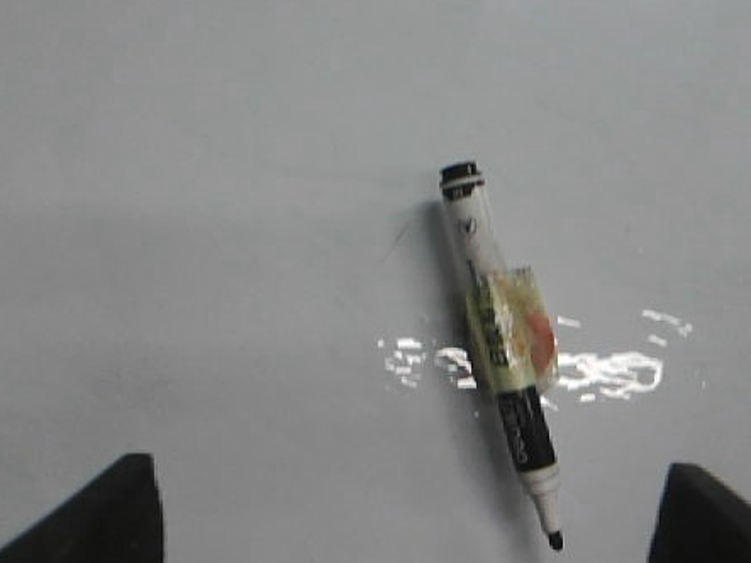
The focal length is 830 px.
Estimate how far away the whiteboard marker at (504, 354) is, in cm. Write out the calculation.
Actual size ≈ 13.2 cm
Opposite edges: (459, 163), (549, 544)
Size in the image = sqrt((549 - 459)^2 + (544 - 163)^2) = 391 px
Distance from the camera = focal length * actual size / size in the image = 830 * 13.2 / 391 = 28.0 cm
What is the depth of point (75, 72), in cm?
29.6
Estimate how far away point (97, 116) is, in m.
0.30
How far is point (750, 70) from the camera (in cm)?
31.7
